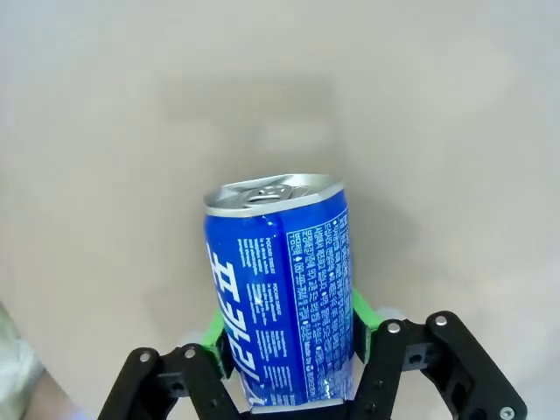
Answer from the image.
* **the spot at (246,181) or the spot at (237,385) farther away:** spot at (237,385)
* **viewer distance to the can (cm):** 9
